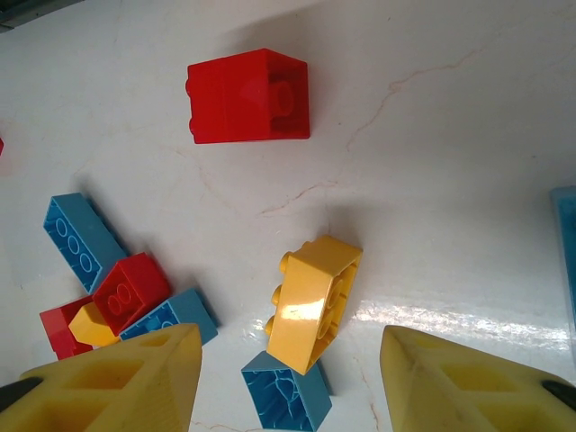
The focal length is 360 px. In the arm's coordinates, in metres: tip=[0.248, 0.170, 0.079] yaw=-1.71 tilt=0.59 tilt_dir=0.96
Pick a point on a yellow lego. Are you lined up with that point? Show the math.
Yellow lego: at (310, 299)
Where the gripper would land: (371, 266)
Gap right in the image: about -0.013 m
Gap up in the image: about -0.006 m
Image right, in the arm's axes = (cos(yaw), sin(yaw)) = (cos(-1.71), sin(-1.71)) = (-0.139, -0.990)
Image up, in the arm's axes = (-sin(yaw), cos(yaw)) = (0.990, -0.139)
Move = gap right * image right + gap up * image up = -0.013 * (-0.139, -0.990) + (-0.006) * (0.990, -0.139) = (-0.004, 0.014) m
New position = tip + move = (0.248, 0.170) + (-0.004, 0.014) = (0.244, 0.184) m
Distance to move = sqrt((-0.004)^2 + 0.014^2) = 0.015 m
Lined up (within 0.02 m)? 0.015 < 0.02, so yes
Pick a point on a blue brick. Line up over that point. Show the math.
Blue brick: at (291, 400)
Where the gripper would land: (371, 266)
Gap right in the image: about -0.032 m
Gap up in the image: about -0.070 m
Image right, in the arm's axes = (cos(yaw), sin(yaw)) = (cos(-1.71), sin(-1.71)) = (-0.139, -0.990)
Image up, in the arm's axes = (-sin(yaw), cos(yaw)) = (0.990, -0.139)
Move = gap right * image right + gap up * image up = -0.032 * (-0.139, -0.990) + (-0.070) * (0.990, -0.139) = (-0.065, 0.041) m
New position = tip + move = (0.248, 0.170) + (-0.065, 0.041) = (0.183, 0.211) m
Distance to move = sqrt((-0.065)^2 + 0.041^2) = 0.077 m
Lined up already (within 0.02 m)? 0.077 >= 0.02, so no
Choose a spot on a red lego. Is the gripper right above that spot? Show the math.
Red lego: at (248, 96)
Where the gripper would land: (371, 266)
Gap right in the image: about -0.039 m
Gap up in the image: about 0.068 m
Image right, in the arm's axes = (cos(yaw), sin(yaw)) = (cos(-1.71), sin(-1.71)) = (-0.139, -0.990)
Image up, in the arm's axes = (-sin(yaw), cos(yaw)) = (0.990, -0.139)
Move = gap right * image right + gap up * image up = -0.039 * (-0.139, -0.990) + 0.068 * (0.990, -0.139) = (0.073, 0.029) m
New position = tip + move = (0.248, 0.170) + (0.073, 0.029) = (0.321, 0.199) m
Distance to move = sqrt(0.073^2 + 0.029^2) = 0.079 m
Lined up (within 0.02 m)? 0.079 >= 0.02, so no
